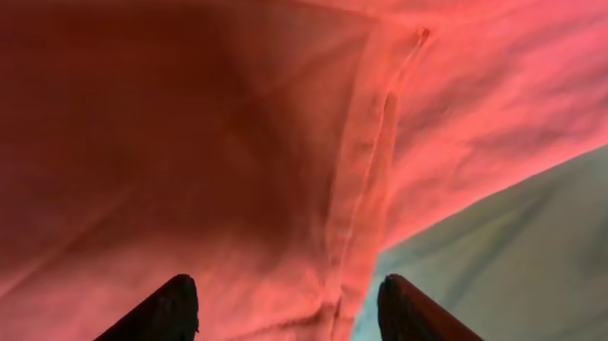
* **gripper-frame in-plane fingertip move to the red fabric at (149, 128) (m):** left: 0.04 and up: 0.03
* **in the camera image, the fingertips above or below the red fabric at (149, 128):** below
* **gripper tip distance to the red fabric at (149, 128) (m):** 0.06
